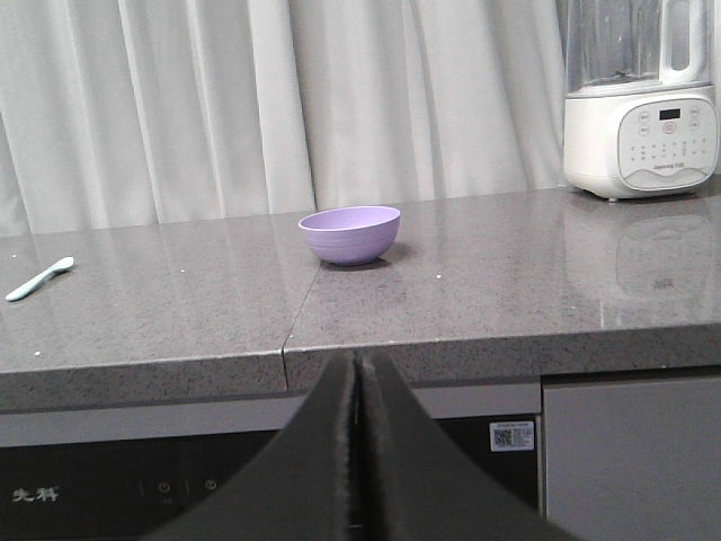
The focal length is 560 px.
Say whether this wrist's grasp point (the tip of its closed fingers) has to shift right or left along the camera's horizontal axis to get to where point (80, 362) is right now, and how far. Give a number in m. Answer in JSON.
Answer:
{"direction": "left", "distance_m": 0.256}

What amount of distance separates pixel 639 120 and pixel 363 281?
49.6 centimetres

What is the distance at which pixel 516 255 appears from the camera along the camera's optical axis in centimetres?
68.9

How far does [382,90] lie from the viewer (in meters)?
1.049

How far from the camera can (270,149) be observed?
1.085 m

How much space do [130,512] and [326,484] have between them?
593 mm

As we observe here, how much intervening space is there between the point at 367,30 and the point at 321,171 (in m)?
0.273

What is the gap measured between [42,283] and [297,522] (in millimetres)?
844

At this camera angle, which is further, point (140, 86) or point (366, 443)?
point (140, 86)

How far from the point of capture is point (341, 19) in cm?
103.4

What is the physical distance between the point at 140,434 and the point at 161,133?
708mm

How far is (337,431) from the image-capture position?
0.084 metres

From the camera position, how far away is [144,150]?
3.664ft

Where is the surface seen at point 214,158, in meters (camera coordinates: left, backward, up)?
(0.280, -1.097, 0.185)

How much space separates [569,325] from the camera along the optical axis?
1.589ft

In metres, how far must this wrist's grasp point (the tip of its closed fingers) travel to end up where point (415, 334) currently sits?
0.385

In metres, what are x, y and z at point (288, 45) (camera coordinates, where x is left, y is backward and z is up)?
(0.126, -1.023, 0.378)

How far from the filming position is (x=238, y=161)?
1102 millimetres

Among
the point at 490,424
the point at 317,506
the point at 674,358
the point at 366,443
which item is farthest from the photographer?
the point at 490,424

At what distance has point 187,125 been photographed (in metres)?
1.102

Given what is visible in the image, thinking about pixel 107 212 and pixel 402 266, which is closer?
pixel 402 266

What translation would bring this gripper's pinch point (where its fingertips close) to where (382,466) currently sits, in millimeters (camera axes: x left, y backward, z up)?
(-3, 44, 1)

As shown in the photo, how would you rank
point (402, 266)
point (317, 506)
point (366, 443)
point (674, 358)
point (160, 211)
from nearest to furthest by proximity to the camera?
point (317, 506) < point (366, 443) < point (674, 358) < point (402, 266) < point (160, 211)

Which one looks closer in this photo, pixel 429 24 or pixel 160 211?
pixel 429 24

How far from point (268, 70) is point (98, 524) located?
77.8cm

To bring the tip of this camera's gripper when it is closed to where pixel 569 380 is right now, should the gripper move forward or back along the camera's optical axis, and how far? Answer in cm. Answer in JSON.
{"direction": "forward", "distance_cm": 37.9}

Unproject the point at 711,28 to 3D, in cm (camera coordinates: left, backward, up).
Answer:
(-52.4, -83.3, 33.3)
